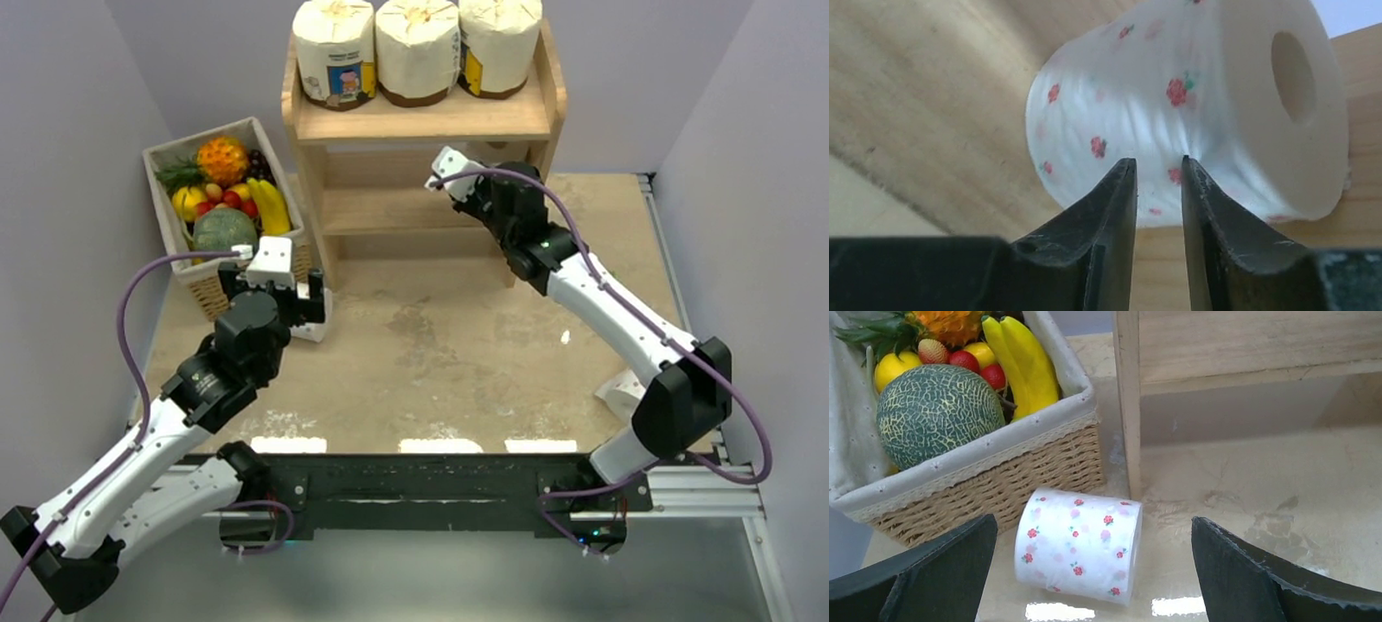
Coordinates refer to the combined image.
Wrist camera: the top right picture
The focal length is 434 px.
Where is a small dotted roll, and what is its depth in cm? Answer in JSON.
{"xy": [1187, 108], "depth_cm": 14.6}
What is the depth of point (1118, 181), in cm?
11.7
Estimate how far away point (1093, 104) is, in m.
0.174
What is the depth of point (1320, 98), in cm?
18.7
